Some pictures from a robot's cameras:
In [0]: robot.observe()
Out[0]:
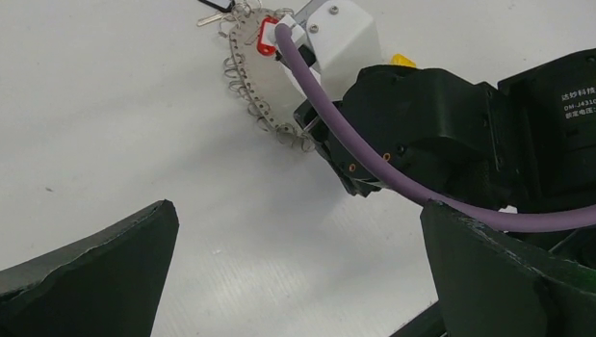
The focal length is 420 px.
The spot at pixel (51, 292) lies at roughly 76 millimetres from the camera.
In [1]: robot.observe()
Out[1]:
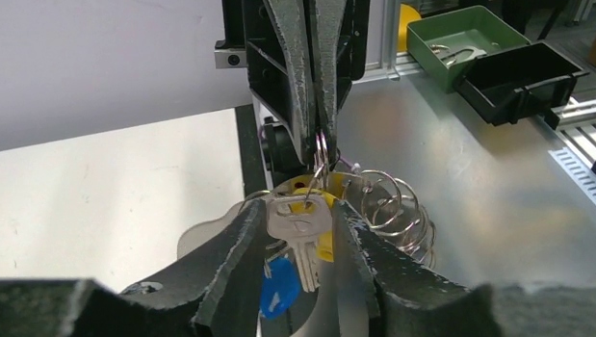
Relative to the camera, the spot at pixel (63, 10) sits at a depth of 703 millimetres.
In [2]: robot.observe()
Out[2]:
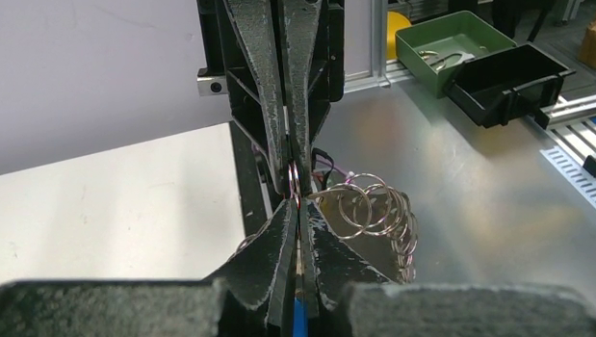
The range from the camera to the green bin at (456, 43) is 934 millimetres.
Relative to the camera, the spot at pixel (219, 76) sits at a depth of 222 millimetres.
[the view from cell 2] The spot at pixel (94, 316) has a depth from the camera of 32 millimetres.
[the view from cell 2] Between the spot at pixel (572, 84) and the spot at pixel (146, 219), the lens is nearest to the spot at pixel (146, 219).
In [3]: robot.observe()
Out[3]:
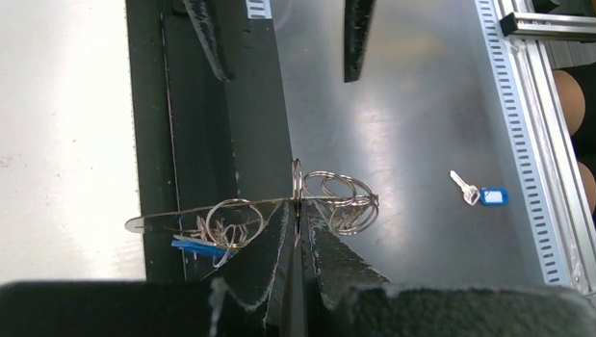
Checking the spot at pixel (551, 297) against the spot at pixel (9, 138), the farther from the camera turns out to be the spot at pixel (9, 138).
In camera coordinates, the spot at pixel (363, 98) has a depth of 532 millimetres.
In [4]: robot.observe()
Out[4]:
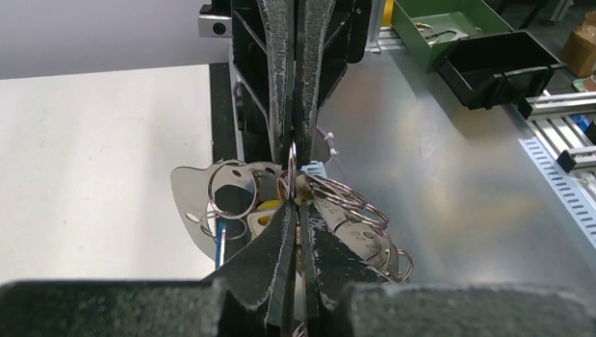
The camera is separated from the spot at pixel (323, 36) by 137 millimetres.
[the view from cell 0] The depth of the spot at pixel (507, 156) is 218 millimetres.
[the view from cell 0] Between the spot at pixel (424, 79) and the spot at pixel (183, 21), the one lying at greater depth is the spot at pixel (183, 21).
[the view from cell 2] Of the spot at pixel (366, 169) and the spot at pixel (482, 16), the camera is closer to the spot at pixel (366, 169).
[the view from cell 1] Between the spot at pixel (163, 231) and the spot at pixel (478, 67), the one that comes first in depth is the spot at pixel (163, 231).
